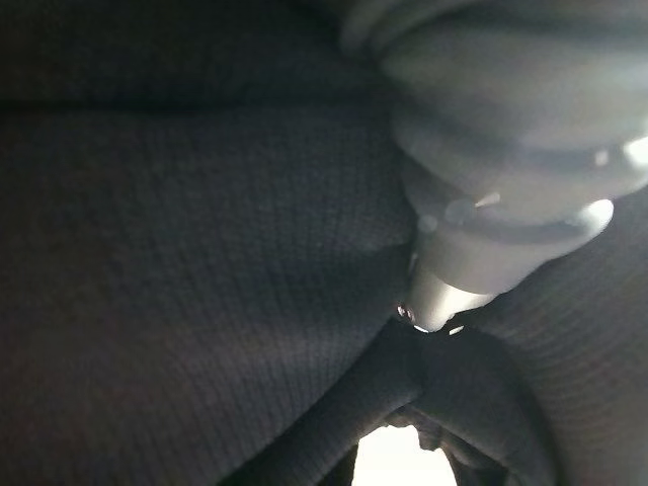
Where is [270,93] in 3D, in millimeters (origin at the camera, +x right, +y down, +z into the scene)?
(-13, -37, 68)

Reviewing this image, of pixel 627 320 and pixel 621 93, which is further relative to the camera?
pixel 627 320

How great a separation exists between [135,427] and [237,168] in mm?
59

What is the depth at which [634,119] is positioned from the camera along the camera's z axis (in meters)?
0.05

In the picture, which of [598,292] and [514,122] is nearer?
[514,122]

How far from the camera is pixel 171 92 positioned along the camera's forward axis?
0.06 meters

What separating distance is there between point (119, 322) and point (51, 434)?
0.078 feet

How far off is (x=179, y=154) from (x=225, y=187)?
0.034 feet

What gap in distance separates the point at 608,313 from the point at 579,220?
28mm

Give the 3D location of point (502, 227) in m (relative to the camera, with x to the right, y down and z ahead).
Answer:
(0.040, -0.008, 0.074)

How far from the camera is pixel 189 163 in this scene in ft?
0.21

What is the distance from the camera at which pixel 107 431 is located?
64mm

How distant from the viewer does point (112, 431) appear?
6.4 cm

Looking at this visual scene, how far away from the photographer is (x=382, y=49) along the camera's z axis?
0.224 ft

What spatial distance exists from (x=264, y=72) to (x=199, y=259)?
4.2cm

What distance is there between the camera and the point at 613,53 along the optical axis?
4.8cm

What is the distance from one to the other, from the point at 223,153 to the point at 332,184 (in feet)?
0.08

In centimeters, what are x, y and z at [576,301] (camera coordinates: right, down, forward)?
(6.2, 1.0, 8.0)

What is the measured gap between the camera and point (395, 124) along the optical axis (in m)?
0.07

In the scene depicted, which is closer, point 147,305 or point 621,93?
point 621,93

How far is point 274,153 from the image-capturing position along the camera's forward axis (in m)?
0.07
